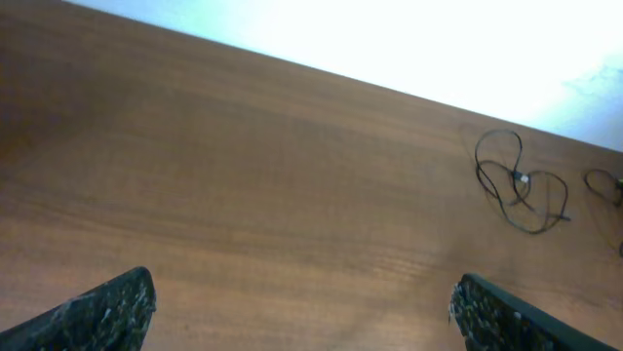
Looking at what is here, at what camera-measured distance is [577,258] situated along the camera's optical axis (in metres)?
0.609

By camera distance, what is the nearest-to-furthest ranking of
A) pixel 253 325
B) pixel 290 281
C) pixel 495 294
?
pixel 495 294 < pixel 253 325 < pixel 290 281

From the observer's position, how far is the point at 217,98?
0.569 meters

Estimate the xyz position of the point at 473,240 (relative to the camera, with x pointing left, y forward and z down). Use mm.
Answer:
(-290, 564, 116)

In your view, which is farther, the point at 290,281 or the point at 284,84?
the point at 284,84

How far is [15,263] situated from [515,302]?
1.626 feet

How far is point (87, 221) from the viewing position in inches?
16.12

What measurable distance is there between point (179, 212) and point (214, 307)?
0.463 ft

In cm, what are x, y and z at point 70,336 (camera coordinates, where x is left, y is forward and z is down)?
(4.8, 6.2, 3.2)

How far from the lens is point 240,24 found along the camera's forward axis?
0.611 metres

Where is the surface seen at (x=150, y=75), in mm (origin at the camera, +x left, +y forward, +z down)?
(283, 555, -176)

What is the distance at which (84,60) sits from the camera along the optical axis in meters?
0.533

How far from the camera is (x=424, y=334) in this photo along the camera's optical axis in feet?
1.493

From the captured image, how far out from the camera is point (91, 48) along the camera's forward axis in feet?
1.803

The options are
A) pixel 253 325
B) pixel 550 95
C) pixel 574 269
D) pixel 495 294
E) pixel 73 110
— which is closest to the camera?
pixel 495 294

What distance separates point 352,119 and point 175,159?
33.9 centimetres

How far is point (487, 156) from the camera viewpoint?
69.0 centimetres

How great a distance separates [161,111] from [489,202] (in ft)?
2.069

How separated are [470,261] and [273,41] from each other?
0.554m

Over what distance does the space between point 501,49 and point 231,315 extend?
672 mm

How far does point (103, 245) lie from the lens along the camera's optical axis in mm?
401

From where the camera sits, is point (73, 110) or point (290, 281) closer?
point (290, 281)

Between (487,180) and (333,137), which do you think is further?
(487,180)
